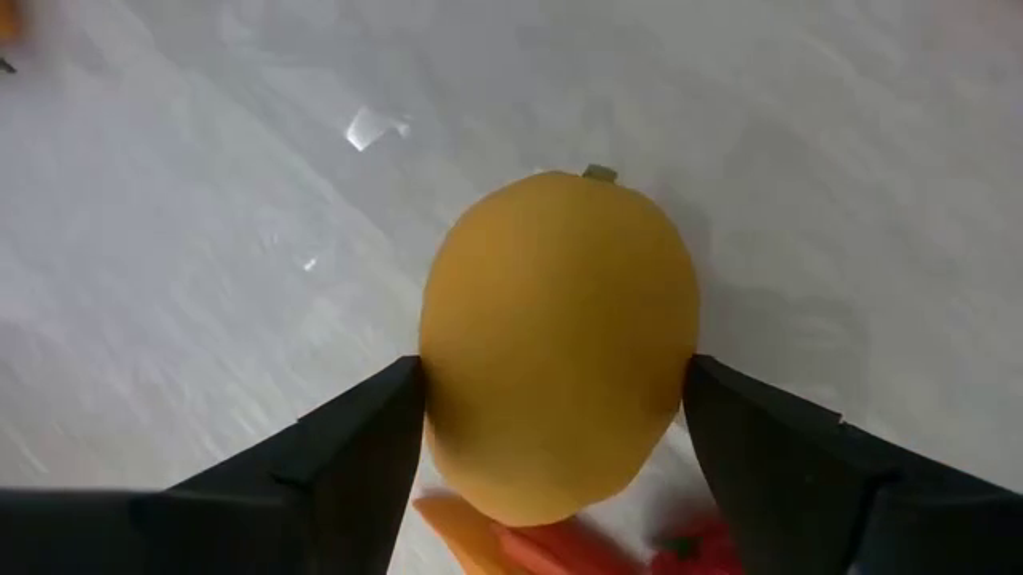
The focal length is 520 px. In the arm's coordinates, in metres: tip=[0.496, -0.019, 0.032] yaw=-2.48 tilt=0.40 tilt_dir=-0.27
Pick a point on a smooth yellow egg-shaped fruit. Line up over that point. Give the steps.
Smooth yellow egg-shaped fruit: at (563, 297)
Going straight down, the gripper lands at: (563, 383)
Offset right in the picture ~ 0.003 m
Offset up in the picture ~ 0.019 m
Picture right, in the arm's axes = (cos(yaw), sin(yaw)) = (cos(-2.48), sin(-2.48)) = (-0.789, -0.614)
Picture up, in the arm's axes = (-sin(yaw), cos(yaw)) = (0.614, -0.789)
Move = offset right * picture right + offset up * picture up = 0.003 * (-0.789, -0.614) + 0.019 * (0.614, -0.789) = (0.009, -0.017) m
Goal = tip + move = (0.496, -0.019) + (0.009, -0.017) = (0.505, -0.036) m
Distance to move = sqrt(0.009**2 + (-0.017)**2) = 0.019 m
Lined up already (within 0.02 m)? 0.019 < 0.02, so yes
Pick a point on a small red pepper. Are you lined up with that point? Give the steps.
Small red pepper: at (697, 548)
Going straight down, the gripper lands at: (563, 383)
Offset right in the picture ~ 0.030 m
Offset up in the picture ~ -0.045 m
Picture right, in the arm's axes = (cos(yaw), sin(yaw)) = (cos(-2.48), sin(-2.48)) = (-0.789, -0.614)
Picture up, in the arm's axes = (-sin(yaw), cos(yaw)) = (0.614, -0.789)
Move = offset right * picture right + offset up * picture up = 0.030 * (-0.789, -0.614) + (-0.045) * (0.614, -0.789) = (-0.051, 0.017) m
Goal = tip + move = (0.496, -0.019) + (-0.051, 0.017) = (0.445, -0.002) m
Distance to move = sqrt((-0.051)**2 + 0.017**2) = 0.054 m
Lined up (within 0.02 m)? 0.054 >= 0.02, so no
